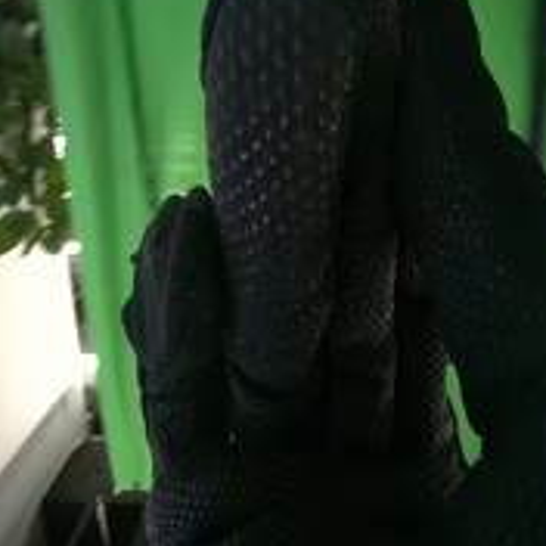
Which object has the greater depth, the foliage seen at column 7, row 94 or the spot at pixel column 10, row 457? spot at pixel column 10, row 457
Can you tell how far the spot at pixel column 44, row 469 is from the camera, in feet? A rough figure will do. 11
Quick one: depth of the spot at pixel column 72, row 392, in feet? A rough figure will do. 11
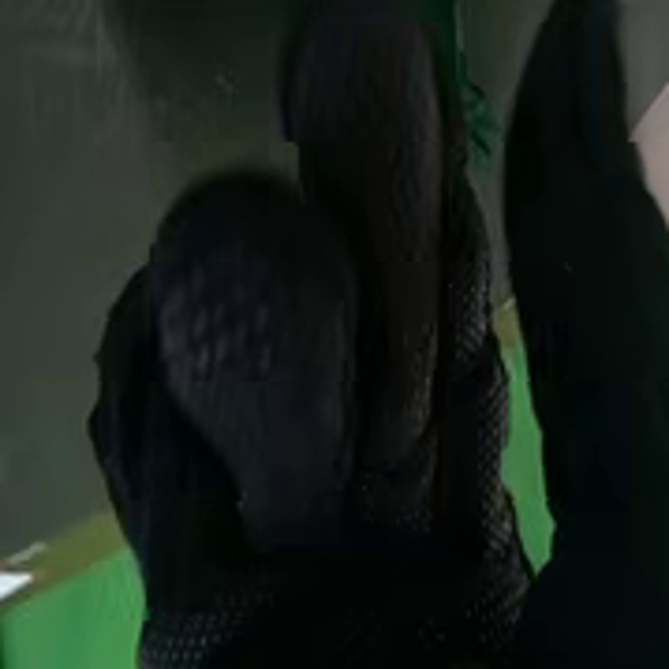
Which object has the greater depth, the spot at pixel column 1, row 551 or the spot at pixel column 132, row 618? spot at pixel column 132, row 618
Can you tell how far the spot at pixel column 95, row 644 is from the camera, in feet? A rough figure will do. 4
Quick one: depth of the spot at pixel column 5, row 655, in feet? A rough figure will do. 4
